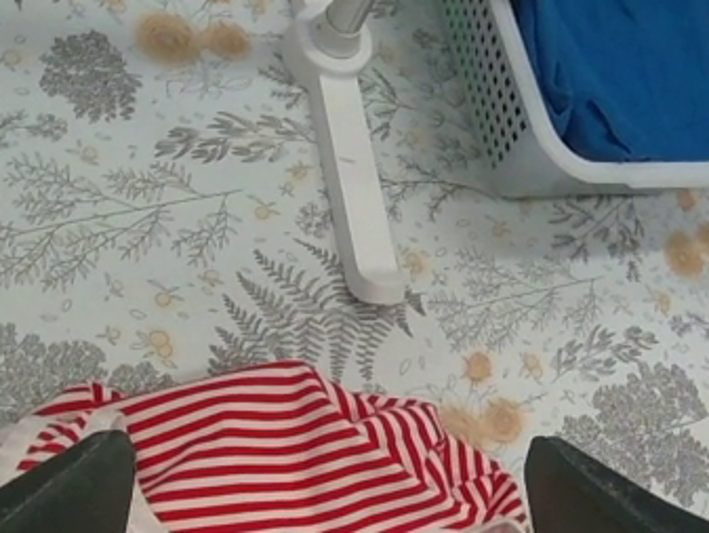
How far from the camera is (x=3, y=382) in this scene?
417 mm

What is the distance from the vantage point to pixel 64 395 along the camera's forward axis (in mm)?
409

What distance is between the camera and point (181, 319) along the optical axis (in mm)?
471

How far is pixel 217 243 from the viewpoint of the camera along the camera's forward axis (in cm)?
50.0

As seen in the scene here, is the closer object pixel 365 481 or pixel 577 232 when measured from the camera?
pixel 365 481

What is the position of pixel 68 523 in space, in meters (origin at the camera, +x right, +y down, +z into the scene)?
(-0.040, 0.036, 0.112)

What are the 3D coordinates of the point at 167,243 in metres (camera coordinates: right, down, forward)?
(-0.110, -0.013, 0.485)

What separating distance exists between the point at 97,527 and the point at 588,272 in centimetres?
54.0

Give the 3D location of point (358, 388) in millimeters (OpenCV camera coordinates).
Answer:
(2, 75, 502)

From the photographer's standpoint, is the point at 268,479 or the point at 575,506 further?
the point at 268,479

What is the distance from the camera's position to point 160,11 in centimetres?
54.6

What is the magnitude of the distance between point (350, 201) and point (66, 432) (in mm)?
236

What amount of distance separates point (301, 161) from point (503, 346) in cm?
18.3

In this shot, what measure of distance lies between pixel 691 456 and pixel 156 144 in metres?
0.433

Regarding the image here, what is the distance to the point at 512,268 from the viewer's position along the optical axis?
591mm

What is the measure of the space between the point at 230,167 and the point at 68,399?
18.6 cm

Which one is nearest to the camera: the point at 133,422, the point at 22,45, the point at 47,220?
the point at 133,422

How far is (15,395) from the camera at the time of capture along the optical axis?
417mm

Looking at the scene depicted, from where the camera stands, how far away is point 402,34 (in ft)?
2.065

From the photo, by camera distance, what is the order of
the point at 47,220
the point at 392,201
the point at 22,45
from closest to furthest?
1. the point at 47,220
2. the point at 22,45
3. the point at 392,201

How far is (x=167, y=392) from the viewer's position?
0.415 meters

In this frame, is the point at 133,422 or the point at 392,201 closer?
the point at 133,422

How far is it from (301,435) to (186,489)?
0.222 feet
